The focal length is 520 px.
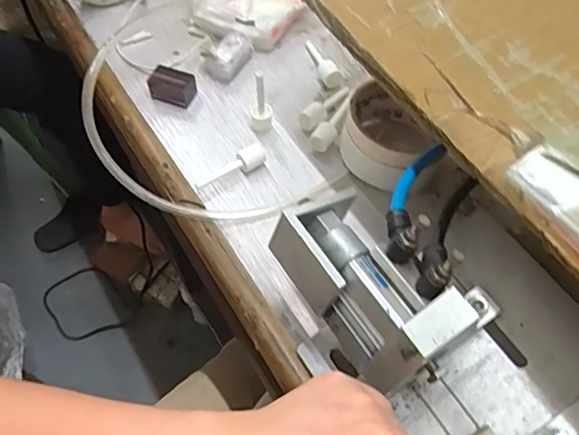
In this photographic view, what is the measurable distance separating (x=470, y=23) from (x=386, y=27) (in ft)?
0.184

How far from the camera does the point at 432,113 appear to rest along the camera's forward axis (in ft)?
1.016

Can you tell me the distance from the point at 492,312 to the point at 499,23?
18.7cm

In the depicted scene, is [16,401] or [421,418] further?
[421,418]

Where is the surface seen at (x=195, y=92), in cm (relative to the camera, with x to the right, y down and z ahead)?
(-8.9, -11.8, 49.5)

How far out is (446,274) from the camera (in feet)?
0.926

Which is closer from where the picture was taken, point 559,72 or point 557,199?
point 557,199

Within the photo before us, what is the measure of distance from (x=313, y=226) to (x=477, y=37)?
0.532ft

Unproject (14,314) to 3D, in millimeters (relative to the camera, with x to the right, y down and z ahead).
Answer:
(-375, 133, 714)

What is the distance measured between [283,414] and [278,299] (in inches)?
6.15

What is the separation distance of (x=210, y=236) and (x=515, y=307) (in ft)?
0.738

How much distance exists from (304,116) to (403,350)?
25.0cm

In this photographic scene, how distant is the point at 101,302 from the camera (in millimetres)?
1156

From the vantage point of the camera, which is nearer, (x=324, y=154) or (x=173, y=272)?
(x=324, y=154)

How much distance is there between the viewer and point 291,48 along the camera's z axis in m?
0.538

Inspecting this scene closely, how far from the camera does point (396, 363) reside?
0.285 metres

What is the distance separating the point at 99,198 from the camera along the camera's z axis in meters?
1.189

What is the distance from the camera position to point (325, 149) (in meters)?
0.460

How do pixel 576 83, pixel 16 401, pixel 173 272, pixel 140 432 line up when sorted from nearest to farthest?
pixel 140 432
pixel 16 401
pixel 576 83
pixel 173 272

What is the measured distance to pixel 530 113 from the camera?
1.008 ft

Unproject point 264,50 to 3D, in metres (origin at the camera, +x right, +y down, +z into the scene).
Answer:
(-0.026, -0.169, 0.533)

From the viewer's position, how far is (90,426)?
0.799ft

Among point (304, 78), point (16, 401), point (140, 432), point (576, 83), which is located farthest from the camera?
point (304, 78)
